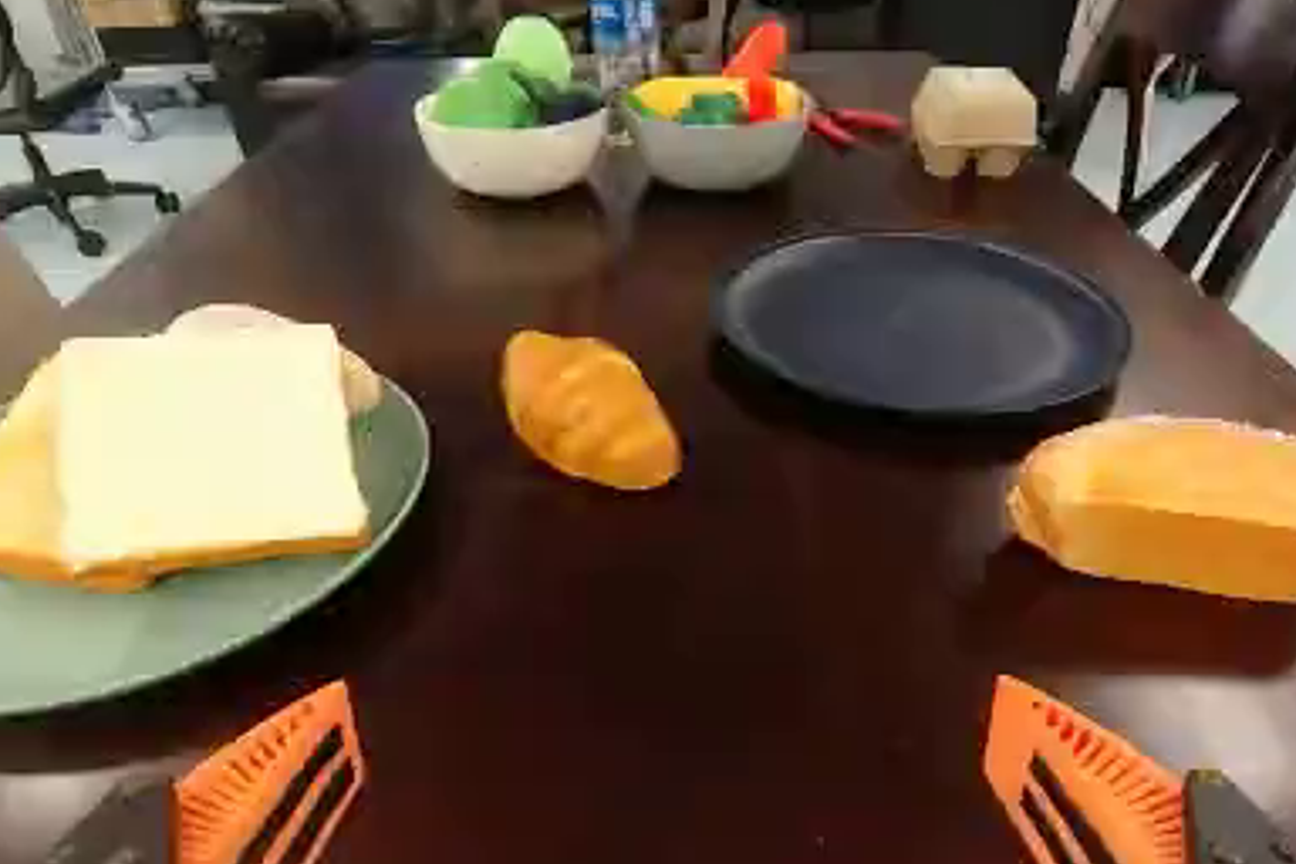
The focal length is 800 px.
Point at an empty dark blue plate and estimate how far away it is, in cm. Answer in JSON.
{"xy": [923, 325], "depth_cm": 51.7}
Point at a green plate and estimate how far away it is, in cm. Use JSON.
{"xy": [69, 632], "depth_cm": 31.0}
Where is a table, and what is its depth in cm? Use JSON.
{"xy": [710, 784], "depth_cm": 27.2}
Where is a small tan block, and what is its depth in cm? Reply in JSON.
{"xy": [973, 119], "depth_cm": 70.7}
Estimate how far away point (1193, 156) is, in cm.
79.9
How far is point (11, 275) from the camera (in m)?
0.76
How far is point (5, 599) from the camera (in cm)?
32.4
